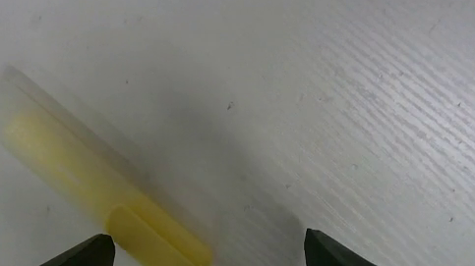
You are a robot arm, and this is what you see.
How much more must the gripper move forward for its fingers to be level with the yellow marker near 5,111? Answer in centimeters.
~5.1 centimeters
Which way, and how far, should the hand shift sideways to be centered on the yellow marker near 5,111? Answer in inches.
Left: 3.4 inches
